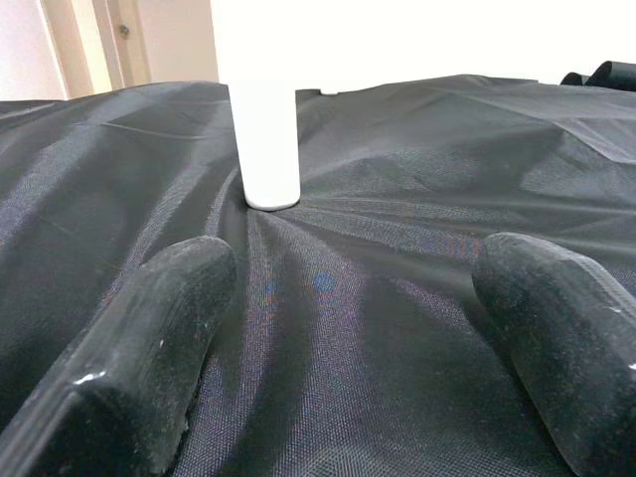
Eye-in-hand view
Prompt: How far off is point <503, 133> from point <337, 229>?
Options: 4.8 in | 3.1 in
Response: 4.8 in

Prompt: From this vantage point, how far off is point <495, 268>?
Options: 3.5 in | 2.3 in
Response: 3.5 in

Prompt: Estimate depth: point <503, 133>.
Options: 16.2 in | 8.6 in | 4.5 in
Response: 8.6 in

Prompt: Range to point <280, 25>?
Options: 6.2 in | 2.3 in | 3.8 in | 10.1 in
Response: 6.2 in

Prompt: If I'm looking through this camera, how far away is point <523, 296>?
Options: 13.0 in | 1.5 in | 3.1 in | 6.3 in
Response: 3.1 in

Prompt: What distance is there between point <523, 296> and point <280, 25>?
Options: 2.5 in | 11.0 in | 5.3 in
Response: 5.3 in

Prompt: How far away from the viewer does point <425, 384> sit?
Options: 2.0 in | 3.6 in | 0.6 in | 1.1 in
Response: 3.6 in

